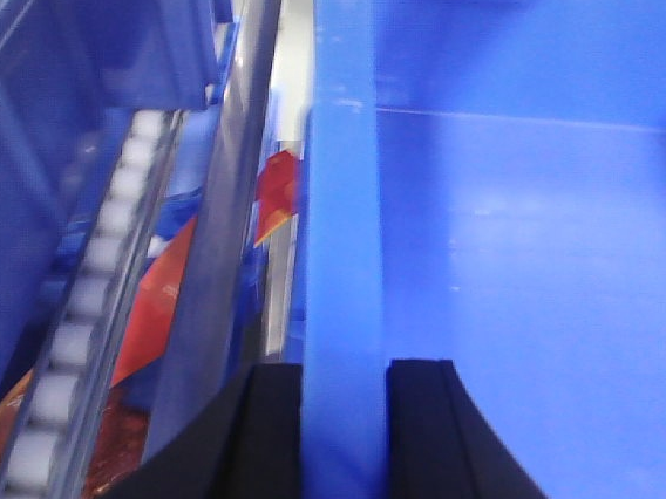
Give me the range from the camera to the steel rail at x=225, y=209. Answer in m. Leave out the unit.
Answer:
0.417
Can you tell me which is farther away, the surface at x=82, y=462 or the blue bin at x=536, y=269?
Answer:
surface at x=82, y=462
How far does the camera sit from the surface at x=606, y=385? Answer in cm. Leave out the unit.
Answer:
28.3
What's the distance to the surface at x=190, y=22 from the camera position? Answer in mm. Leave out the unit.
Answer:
418
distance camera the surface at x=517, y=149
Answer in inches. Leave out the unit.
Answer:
13.0
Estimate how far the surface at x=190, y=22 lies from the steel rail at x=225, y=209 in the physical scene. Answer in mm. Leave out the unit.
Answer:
138
